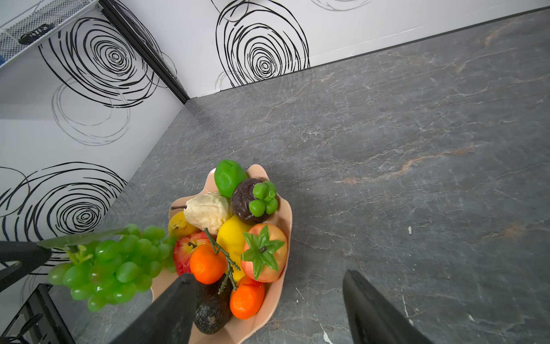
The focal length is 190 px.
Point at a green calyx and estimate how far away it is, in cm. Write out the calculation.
Pixel: (258, 254)
Endpoints: (241, 260), (283, 241)
Size in pixels = √((283 - 241)² + (260 - 241)²) = 46 px
Physical size ≈ 4.5 cm
Distance from the camera = focal length × physical size / size in pixels = 190 × 4.5 / 46 = 18.6 cm
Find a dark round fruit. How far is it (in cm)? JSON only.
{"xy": [243, 195], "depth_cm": 25.1}
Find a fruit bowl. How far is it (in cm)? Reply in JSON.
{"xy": [239, 328], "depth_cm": 21.6}
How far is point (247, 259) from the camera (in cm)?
19.2
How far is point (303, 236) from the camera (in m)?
0.284
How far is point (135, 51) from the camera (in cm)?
71.1
